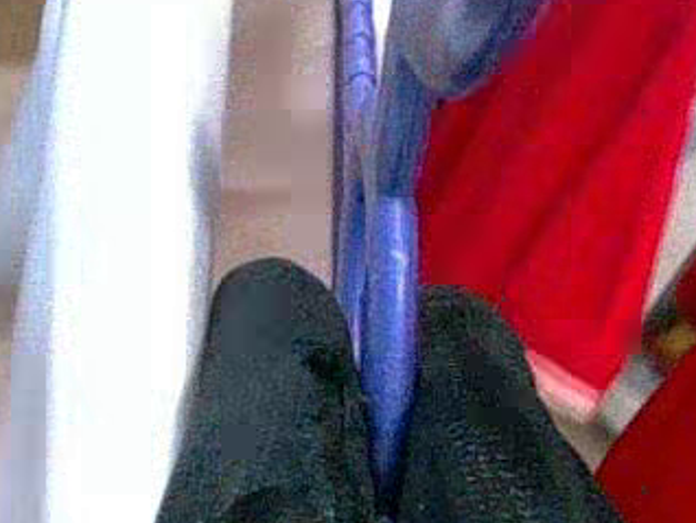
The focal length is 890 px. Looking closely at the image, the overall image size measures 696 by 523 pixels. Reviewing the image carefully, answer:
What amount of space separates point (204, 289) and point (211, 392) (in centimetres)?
1.5

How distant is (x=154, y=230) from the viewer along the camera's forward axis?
0.277 ft

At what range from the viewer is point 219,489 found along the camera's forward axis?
0.063 metres

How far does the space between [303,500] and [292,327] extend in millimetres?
21

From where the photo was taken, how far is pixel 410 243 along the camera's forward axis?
0.079 metres

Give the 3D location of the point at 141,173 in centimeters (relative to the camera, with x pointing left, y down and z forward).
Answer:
(2.1, -0.9, 8.8)

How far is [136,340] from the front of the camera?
7.9 cm

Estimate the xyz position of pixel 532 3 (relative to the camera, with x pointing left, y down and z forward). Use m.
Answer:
(-0.011, -0.016, 0.055)

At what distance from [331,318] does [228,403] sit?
15 mm

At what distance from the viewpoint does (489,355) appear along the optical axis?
7.8 cm

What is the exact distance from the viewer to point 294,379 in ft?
0.234

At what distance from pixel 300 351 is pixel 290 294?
1.0 centimetres

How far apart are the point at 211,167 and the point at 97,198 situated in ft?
0.042

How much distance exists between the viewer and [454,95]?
6.1 centimetres

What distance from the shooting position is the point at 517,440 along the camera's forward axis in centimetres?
6.8

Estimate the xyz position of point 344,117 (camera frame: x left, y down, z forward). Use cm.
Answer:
(0.1, -2.2, 13.5)

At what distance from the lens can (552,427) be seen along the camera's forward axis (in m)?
0.073
